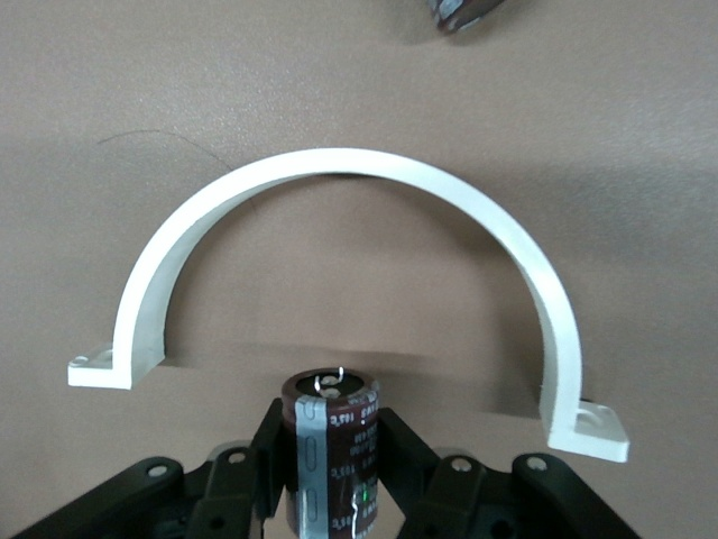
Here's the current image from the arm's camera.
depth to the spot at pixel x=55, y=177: 16.5 cm
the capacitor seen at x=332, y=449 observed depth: 12.4 cm
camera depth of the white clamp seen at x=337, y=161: 13.3 cm
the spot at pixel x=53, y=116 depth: 15.9 cm
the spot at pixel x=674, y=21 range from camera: 13.4 cm
